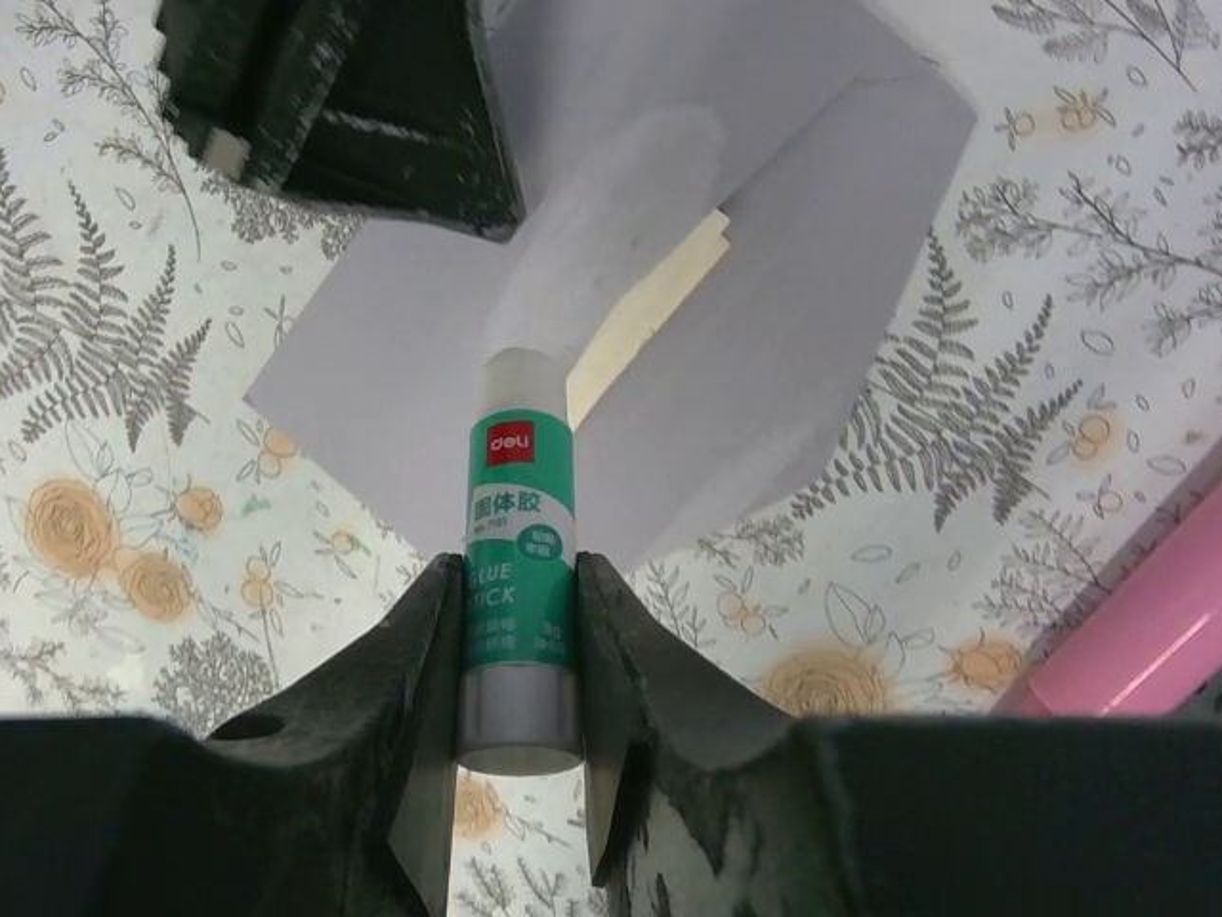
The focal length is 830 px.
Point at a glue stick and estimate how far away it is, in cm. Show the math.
Position in the image: (520, 667)
Opposite edges: (468, 561), (573, 561)
Size in the image = 573 − 468 = 105 px
Actual size ≈ 1.7 cm
Depth = focal length × actual size / size in the image = 830 × 1.7 / 105 = 13.4 cm
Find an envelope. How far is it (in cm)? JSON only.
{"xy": [806, 123], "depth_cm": 24.7}
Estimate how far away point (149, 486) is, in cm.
31.3
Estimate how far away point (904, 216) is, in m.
0.249
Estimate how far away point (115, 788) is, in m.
0.032
